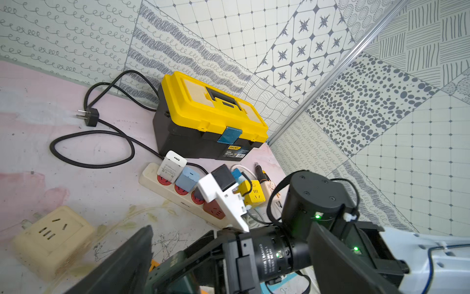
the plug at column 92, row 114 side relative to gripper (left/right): left
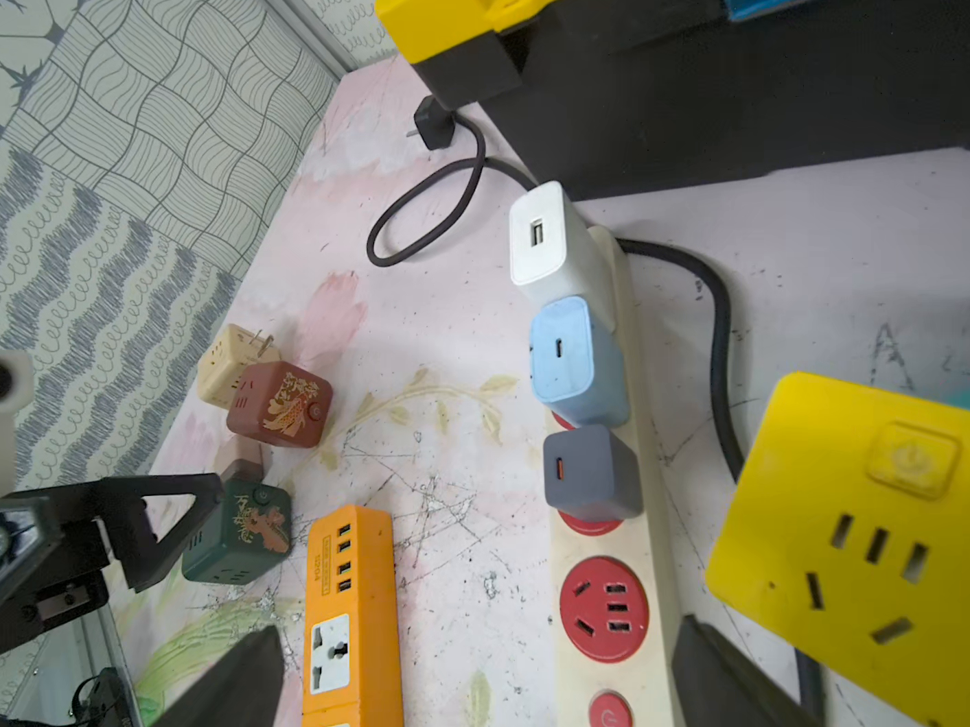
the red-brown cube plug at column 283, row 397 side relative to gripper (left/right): left
